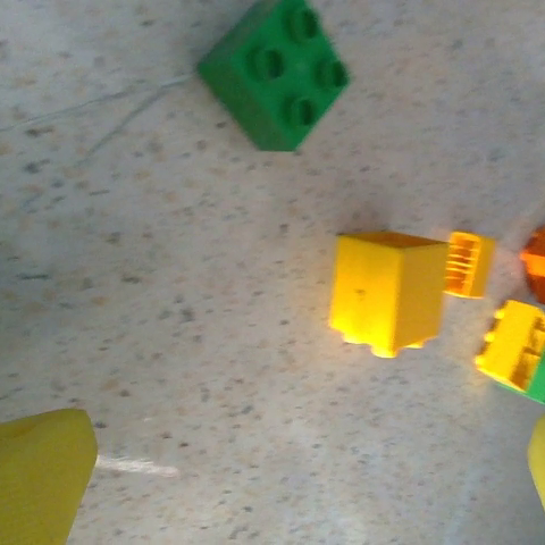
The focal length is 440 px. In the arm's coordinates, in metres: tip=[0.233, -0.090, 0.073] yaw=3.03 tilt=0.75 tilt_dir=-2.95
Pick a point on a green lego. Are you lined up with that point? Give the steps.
Green lego: at (273, 70)
Going straight down, the gripper lands at: (177, 340)
Offset right in the image ≈ 0.023 m
Offset up in the image ≈ 0.079 m
Image right, in the arm's axes = (cos(yaw), sin(yaw)) = (cos(3.03), sin(3.03)) = (-0.994, 0.111)
Image up, in the arm's axes = (-sin(yaw), cos(yaw)) = (-0.111, -0.994)
Move = offset right × image right + offset up × image up = 0.023 × (-0.994, 0.111) + 0.079 × (-0.111, -0.994) = (-0.032, -0.076) m
New position = tip + move = (0.233, -0.090) + (-0.032, -0.076) = (0.201, -0.166) m
Distance to move = √((-0.032)² + (-0.076)²) = 0.082 m
Lined up (within 0.02 m)? 0.082 ≥ 0.02, so no
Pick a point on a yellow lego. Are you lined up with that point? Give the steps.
Yellow lego: at (386, 290)
Going straight down, the gripper lands at: (177, 340)
Offset right in the image ≈ 0.067 m
Offset up in the image ≈ 0.010 m
Image right, in the arm's axes = (cos(yaw), sin(yaw)) = (cos(3.03), sin(3.03)) = (-0.994, 0.111)
Image up, in the arm's axes = (-sin(yaw), cos(yaw)) = (-0.111, -0.994)
Move = offset right × image right + offset up × image up = 0.067 × (-0.994, 0.111) + 0.010 × (-0.111, -0.994) = (-0.068, -0.003) m
New position = tip + move = (0.233, -0.090) + (-0.068, -0.003) = (0.165, -0.093) m
Distance to move = √((-0.068)² + (-0.003)²) = 0.068 m
Lined up (within 0.02 m)? 0.068 ≥ 0.02, so no
